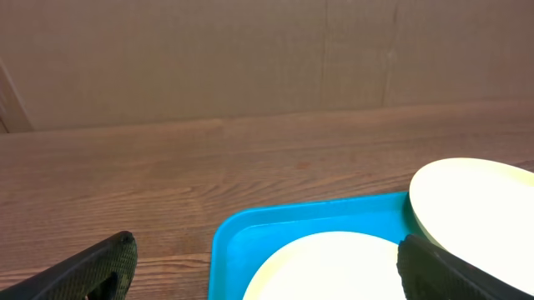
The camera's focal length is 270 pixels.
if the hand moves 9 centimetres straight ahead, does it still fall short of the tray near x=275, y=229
Yes.
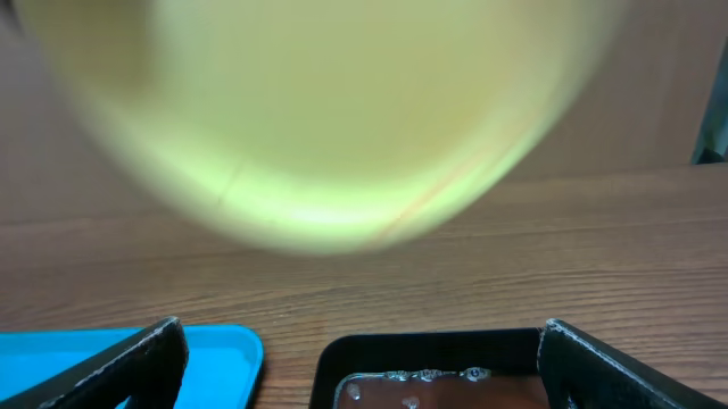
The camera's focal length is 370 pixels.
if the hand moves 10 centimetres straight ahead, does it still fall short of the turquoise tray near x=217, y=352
Yes.
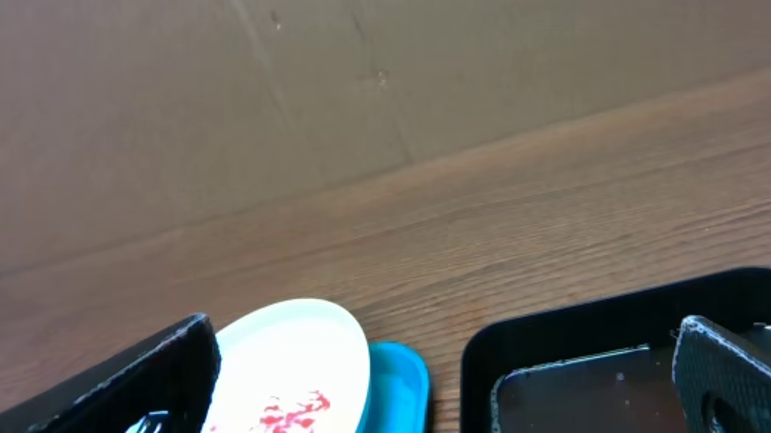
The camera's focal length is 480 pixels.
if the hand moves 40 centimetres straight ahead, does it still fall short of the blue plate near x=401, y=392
No.
